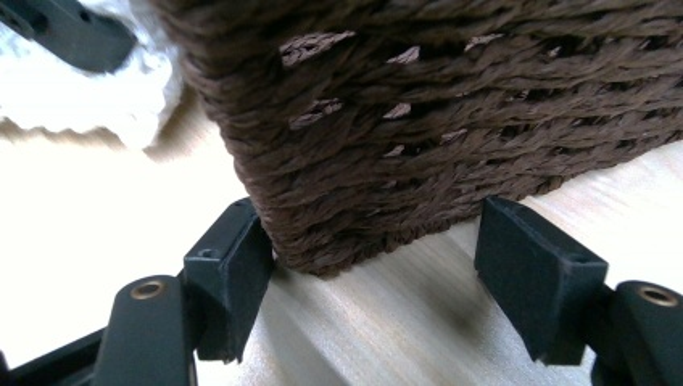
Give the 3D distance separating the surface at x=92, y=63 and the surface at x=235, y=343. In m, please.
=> 0.128 m
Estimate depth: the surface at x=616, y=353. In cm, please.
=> 6.0 cm
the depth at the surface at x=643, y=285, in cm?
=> 6.3 cm
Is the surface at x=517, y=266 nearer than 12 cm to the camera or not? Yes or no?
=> Yes
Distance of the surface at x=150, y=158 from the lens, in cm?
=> 13.3 cm
